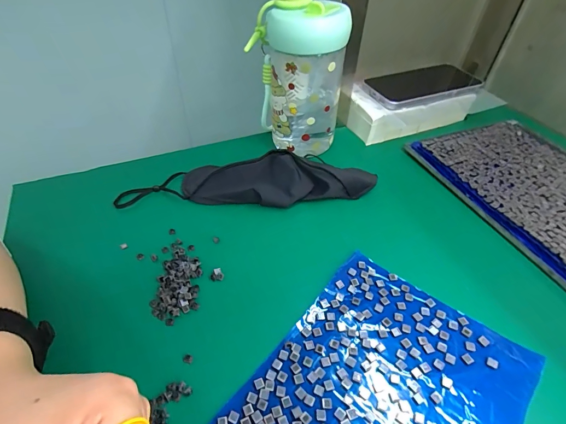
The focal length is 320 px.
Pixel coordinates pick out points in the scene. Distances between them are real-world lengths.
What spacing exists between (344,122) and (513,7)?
0.266 metres

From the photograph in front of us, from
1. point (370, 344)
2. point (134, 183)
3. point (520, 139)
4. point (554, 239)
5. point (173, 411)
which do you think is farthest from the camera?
point (520, 139)

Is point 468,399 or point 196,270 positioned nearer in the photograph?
point 468,399

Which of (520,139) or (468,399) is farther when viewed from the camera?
(520,139)

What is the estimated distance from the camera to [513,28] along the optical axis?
0.476 meters

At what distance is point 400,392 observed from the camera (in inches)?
9.11

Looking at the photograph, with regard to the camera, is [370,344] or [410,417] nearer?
[410,417]

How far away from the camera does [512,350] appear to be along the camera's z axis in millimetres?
254

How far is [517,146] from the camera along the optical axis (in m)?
0.429

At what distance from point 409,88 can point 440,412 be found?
42.6 cm

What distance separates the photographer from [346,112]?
0.460m

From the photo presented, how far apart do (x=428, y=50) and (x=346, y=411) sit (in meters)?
0.489

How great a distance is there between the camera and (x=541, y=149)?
423mm

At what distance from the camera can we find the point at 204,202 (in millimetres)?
356

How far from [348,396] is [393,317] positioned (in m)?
0.075

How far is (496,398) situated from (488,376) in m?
0.014

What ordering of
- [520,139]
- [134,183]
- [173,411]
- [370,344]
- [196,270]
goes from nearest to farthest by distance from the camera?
1. [173,411]
2. [370,344]
3. [196,270]
4. [134,183]
5. [520,139]

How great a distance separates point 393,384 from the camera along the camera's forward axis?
0.770 ft

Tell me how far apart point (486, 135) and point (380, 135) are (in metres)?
0.134

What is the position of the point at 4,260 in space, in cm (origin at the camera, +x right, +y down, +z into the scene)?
(-22.7, 3.9, 24.3)

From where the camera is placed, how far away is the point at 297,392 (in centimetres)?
22.6

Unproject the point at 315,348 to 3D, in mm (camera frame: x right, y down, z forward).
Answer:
(24, 104, 248)

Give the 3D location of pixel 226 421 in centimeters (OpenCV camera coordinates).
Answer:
(-3.8, 13.8, 20.9)
